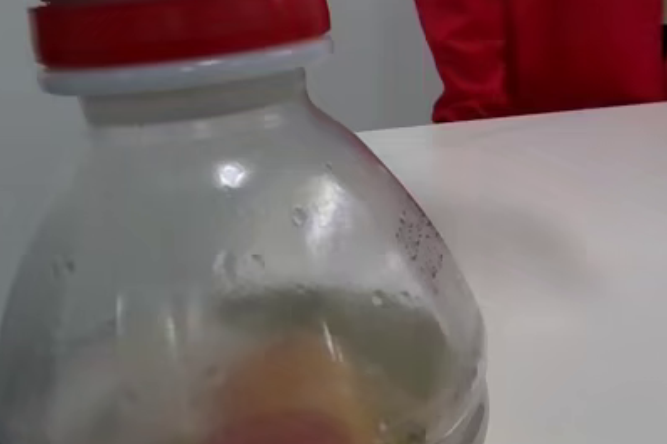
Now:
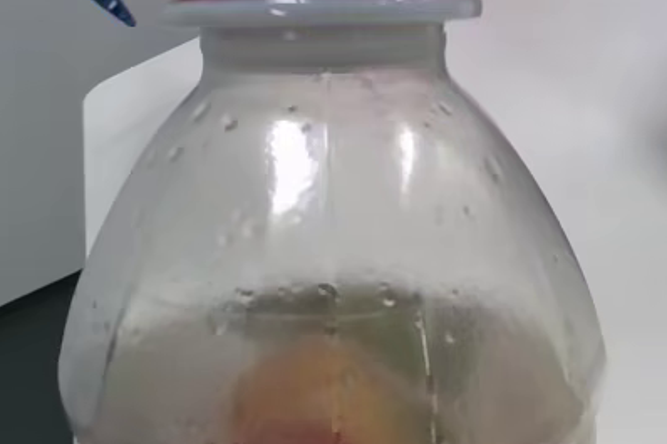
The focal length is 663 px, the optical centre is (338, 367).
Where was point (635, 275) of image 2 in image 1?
out of view
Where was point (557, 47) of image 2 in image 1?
out of view
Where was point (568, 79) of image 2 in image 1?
out of view
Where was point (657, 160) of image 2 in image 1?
out of view
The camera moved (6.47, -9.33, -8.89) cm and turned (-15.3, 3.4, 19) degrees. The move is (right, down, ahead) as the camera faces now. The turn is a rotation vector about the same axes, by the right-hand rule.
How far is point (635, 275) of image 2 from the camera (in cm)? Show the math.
Match in image 1: out of view, so can't triangulate
Depth ≈ 38.1 cm
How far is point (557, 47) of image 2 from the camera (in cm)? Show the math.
Match in image 1: out of view, so can't triangulate
Depth ≈ 55.6 cm
